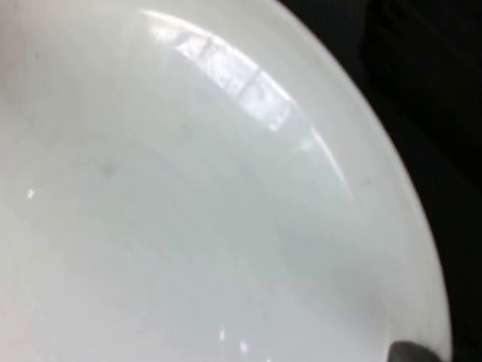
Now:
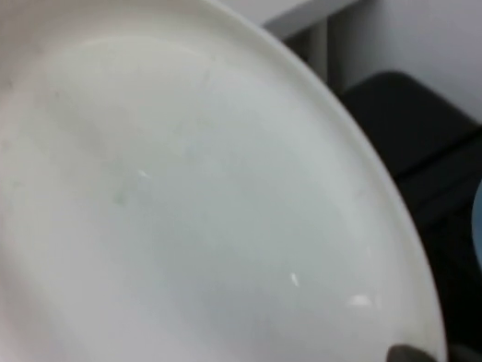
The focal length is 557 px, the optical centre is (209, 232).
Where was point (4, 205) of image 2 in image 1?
out of view
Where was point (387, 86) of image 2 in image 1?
out of view
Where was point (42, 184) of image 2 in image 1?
out of view
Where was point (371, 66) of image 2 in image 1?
out of view
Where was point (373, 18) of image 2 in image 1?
out of view
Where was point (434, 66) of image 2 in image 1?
out of view
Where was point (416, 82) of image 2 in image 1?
out of view
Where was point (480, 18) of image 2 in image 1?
out of view
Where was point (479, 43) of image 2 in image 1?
out of view
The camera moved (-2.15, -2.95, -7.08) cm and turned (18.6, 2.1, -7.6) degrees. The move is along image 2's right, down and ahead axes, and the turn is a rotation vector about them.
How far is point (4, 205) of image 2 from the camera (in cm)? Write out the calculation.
Same point in image 1: out of view, so can't triangulate
Depth by eye ≈ 18.4 cm
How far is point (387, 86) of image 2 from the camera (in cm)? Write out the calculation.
Same point in image 1: out of view, so can't triangulate
Depth by eye ≈ 64.2 cm
